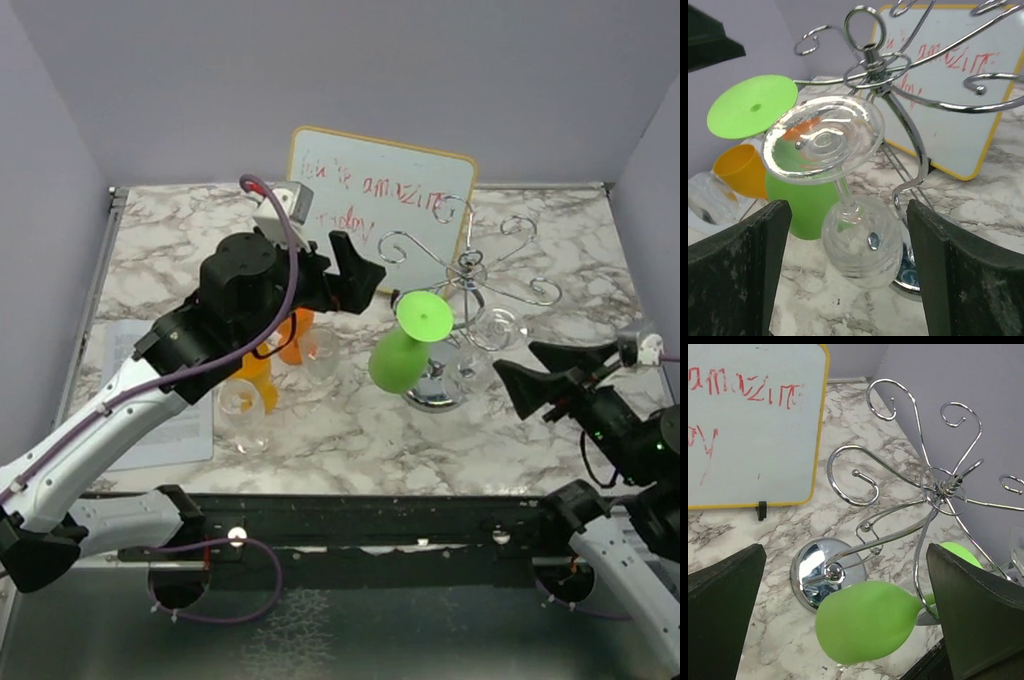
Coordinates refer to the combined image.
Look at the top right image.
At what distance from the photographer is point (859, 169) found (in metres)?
0.620

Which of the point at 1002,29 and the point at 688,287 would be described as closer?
the point at 688,287

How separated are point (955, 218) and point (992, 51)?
0.276m

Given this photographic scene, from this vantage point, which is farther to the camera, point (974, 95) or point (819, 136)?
point (974, 95)

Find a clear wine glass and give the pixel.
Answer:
[861, 238]

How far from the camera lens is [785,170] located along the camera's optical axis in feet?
0.473

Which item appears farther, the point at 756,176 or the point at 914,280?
the point at 756,176

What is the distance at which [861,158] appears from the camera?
0.456 ft

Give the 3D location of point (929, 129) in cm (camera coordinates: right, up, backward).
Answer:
(14.3, 7.5, -53.0)

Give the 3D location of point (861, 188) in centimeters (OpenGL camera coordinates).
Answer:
(1.3, -4.3, -57.8)

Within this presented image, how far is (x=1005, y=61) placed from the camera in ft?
1.368

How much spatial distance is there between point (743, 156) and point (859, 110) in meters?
0.432

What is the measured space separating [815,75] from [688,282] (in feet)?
3.564

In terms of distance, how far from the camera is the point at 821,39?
91.7 centimetres

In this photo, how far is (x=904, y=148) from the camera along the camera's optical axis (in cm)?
58.2

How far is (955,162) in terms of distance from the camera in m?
0.491

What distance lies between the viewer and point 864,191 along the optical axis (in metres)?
0.570

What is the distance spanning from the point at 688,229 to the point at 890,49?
2.072 feet
